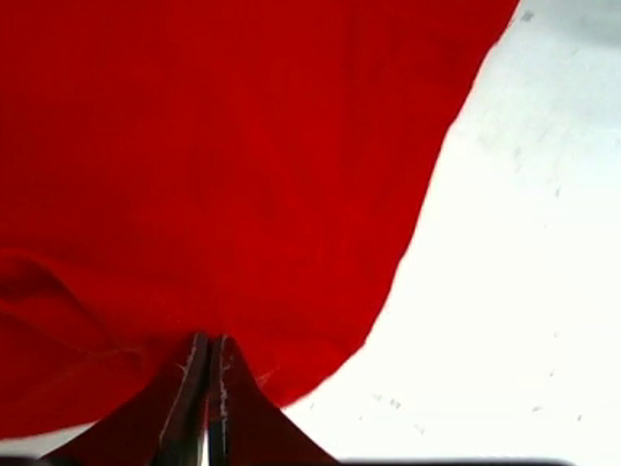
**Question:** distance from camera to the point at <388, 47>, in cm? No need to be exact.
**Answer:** 23 centimetres

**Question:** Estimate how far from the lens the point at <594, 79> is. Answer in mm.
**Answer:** 278 millimetres

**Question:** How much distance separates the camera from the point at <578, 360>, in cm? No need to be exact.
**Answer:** 31 centimetres

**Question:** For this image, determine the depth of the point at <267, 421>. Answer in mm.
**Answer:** 93 millimetres

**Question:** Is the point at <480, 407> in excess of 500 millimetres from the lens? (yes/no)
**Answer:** no

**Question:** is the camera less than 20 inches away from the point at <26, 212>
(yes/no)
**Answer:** yes

